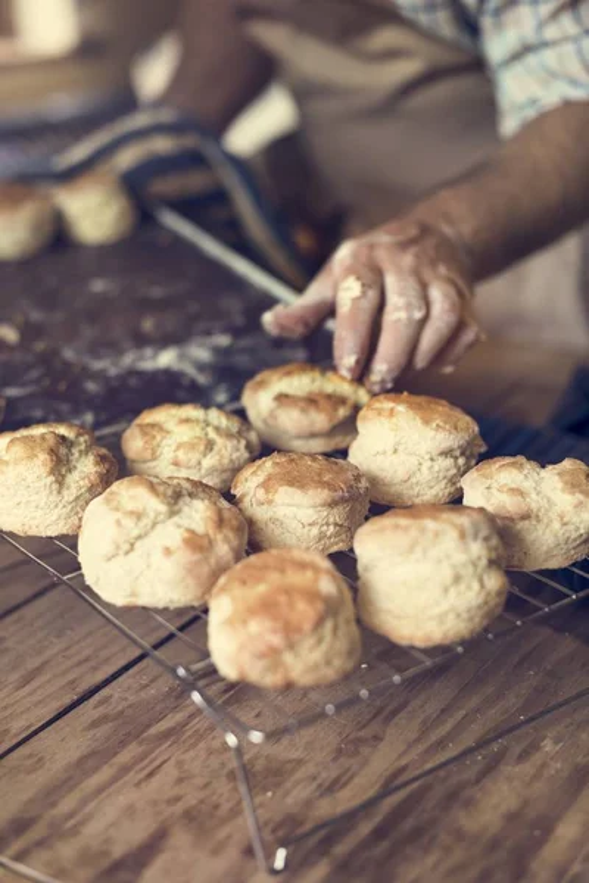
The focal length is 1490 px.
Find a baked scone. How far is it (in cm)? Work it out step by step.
Location: (159, 542)
Endpoints: (80, 552), (246, 530)
Span in pixels = √((246 - 80)² + (552 - 530)²) = 167 px
True span ≈ 6.2 cm
Distance = focal length · true span / span in pixels = 1490 · 6.2 / 167 = 55.3 cm
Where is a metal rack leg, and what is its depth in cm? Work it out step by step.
Location: (249, 804)
Endpoints: (230, 733), (267, 873)
Span in pixels = √((267 - 230)² + (873 - 733)²) = 145 px
True span ≈ 4.9 cm
Distance = focal length · true span / span in pixels = 1490 · 4.9 / 145 = 50.4 cm
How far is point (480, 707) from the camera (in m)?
0.583
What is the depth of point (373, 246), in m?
0.693
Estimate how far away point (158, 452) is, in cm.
63.4
